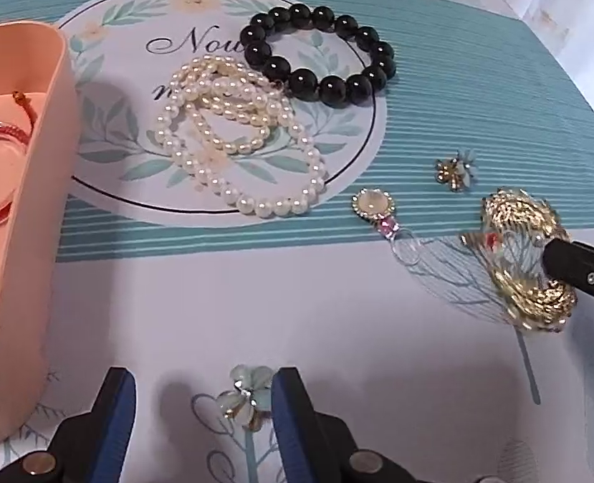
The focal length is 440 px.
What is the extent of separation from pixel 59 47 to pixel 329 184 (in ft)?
0.442

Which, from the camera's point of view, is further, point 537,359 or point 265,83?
point 265,83

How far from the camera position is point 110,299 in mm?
150

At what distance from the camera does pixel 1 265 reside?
0.099m

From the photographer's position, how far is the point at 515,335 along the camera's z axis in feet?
0.606

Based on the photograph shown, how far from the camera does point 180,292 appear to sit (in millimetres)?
158

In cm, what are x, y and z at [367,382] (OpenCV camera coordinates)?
(2.8, 5.2, 15.9)

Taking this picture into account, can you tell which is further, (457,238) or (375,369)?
(457,238)

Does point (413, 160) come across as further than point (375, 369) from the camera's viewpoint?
Yes

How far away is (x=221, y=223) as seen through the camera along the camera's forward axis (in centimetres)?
17.7

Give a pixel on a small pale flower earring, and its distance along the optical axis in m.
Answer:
(249,395), 0.146 m

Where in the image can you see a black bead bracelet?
[385,56]

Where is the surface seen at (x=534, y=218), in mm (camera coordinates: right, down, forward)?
(133, -13, 219)

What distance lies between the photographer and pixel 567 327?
0.641 ft

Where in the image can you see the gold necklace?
[521, 217]

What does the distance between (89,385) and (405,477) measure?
4.34 inches

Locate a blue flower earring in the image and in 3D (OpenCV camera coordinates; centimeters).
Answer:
[456, 170], at (8.3, -3.6, 21.5)

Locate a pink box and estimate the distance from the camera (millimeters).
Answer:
[66, 94], 155 millimeters

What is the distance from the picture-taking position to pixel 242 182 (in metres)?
0.189

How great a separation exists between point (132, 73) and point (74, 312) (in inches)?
5.24

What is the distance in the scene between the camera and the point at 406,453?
0.148 meters

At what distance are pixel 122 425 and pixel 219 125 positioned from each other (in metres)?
0.148

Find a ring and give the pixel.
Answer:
[373,205]
